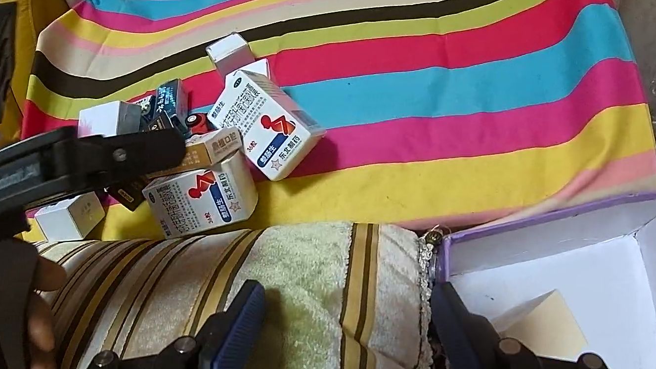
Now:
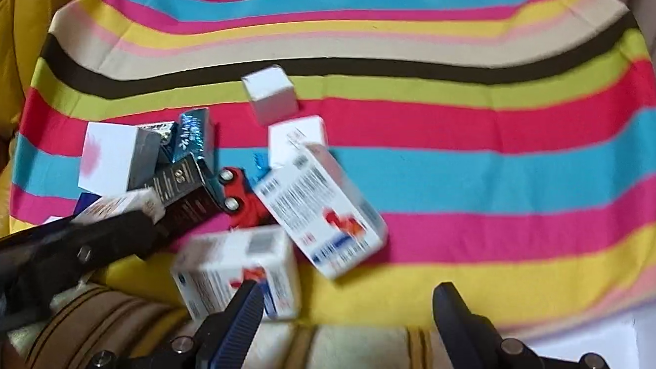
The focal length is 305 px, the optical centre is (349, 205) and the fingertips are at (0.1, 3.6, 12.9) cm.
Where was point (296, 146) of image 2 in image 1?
[237, 74]
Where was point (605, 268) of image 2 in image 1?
[569, 156]
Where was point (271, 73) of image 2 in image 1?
[230, 38]
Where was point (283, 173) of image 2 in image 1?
[226, 96]
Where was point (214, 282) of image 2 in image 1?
[175, 194]
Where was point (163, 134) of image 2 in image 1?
[143, 106]
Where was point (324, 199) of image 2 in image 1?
[259, 108]
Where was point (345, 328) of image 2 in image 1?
[293, 223]
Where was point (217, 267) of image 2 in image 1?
[177, 179]
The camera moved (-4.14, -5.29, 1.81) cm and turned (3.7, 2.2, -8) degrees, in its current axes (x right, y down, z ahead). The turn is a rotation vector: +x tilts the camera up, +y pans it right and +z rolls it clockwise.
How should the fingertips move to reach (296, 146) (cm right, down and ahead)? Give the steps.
Match in image 1: (237, 74)
Lens distortion: too large to triangulate
Estimated depth ≈ 20.3 cm
Right of the camera = (x − centre x) × depth / focal length = (296 − 349) × 20.3 / 305 = -3.5 cm
Down from the camera = (y − centre y) × depth / focal length = (146 − 205) × 20.3 / 305 = -3.9 cm
From the fingertips = (right, down, depth) − fingertips = (-3.5, -3.9, 20.3) − (0.1, 3.6, 12.9) = (-3.6, -7.5, 7.4) cm
Between the fingers? no
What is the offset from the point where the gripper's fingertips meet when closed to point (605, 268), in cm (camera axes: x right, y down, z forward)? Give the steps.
Match in image 1: (569, 156)
Lens distortion: too large to triangulate
Estimated depth ≈ 17.6 cm
Right of the camera ≈ 20.6 cm
Down from the camera ≈ 5.1 cm
From the fingertips = (right, down, depth) − fingertips = (20.6, 5.1, 17.6) − (0.1, 3.6, 12.9) = (20.5, 1.5, 4.7) cm
Between the fingers? no
